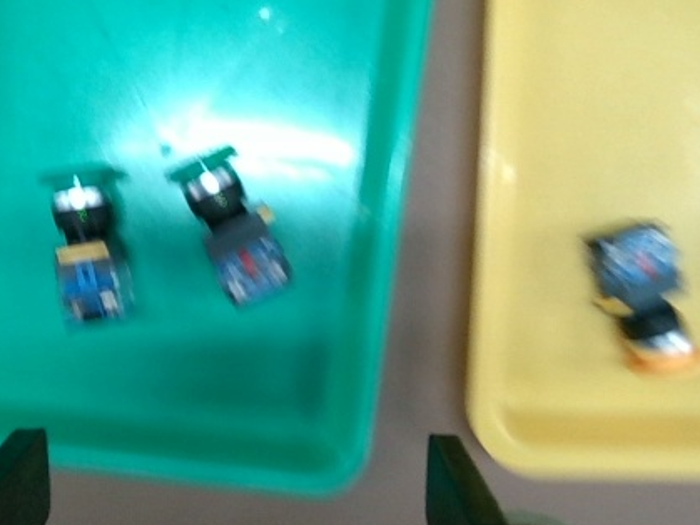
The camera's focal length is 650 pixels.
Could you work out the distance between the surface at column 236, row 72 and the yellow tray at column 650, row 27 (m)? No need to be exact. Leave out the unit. 0.23
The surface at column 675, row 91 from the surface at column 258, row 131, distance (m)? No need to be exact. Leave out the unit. 0.23
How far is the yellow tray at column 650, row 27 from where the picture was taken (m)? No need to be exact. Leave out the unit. 0.37
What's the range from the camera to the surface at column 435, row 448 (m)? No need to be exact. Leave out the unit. 0.15
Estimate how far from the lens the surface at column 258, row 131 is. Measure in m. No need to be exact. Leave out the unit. 0.34
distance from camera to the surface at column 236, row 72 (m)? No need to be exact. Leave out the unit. 0.34
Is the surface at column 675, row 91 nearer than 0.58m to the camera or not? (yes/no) yes
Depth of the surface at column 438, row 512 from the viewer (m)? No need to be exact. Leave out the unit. 0.14
